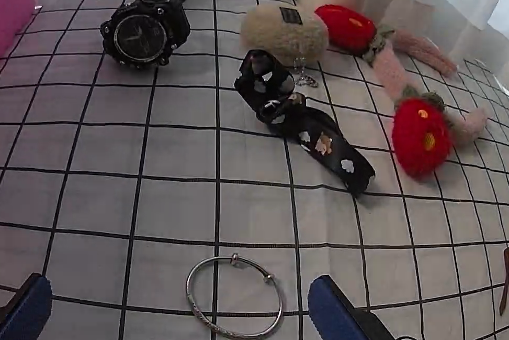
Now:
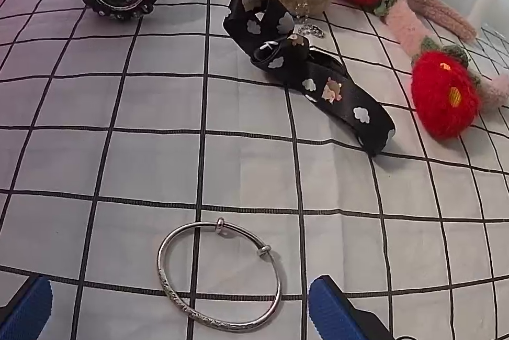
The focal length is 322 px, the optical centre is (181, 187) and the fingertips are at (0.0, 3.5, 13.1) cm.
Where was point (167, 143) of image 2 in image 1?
[189, 190]
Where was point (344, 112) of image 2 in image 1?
[333, 164]
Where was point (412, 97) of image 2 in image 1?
[392, 140]
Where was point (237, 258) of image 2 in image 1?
[248, 284]
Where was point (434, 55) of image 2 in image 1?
[414, 102]
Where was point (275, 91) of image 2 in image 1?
[276, 142]
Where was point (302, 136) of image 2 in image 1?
[298, 183]
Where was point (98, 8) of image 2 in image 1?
[119, 58]
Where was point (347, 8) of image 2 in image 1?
[339, 54]
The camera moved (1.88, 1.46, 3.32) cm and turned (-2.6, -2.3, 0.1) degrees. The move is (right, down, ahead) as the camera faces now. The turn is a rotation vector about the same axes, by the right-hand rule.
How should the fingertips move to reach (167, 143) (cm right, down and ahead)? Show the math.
In image 1: (189, 190)
Lens distortion: small
Corrected for the turn = (189, 190) rotated by (2.6, 2.3, -0.1) degrees = (202, 175)
Disparity in x = 202 - 167 = 35 px
Pixels from centre = 202 - 181 = 21 px
Depth = (focal length * move right - pixels from centre * move ahead) / disparity = (322 * 1.88 - 21 * 3.32) / 35 = (605.36 - 69.72) / 35 = 535.64 / 35 = 15.3 cm
Right of the camera = (x - centre x) * depth / focal length = (167 - 181) * 15.3 / 322 = -0.7 cm
Down from the camera = (y - centre y) * depth / focal length = (143 - 187) * 15.3 / 322 = -2.1 cm
Offset = (right, down, depth) - fingertips = (-0.7, -2.1, 15.3) - (0.0, 3.5, 13.1) = (-0.7, -5.6, 2.2) cm
Between the fingers? no
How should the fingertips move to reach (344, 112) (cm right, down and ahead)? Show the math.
In image 1: (333, 164)
Lens distortion: too large to triangulate
Depth by eye ≈ 14.3 cm
Right of the camera ≈ 8.1 cm
Down from the camera ≈ -3.7 cm
Offset = (right, down, depth) - fingertips = (8.1, -3.7, 14.3) - (0.0, 3.5, 13.1) = (8.1, -7.2, 1.2) cm
Between the fingers? no
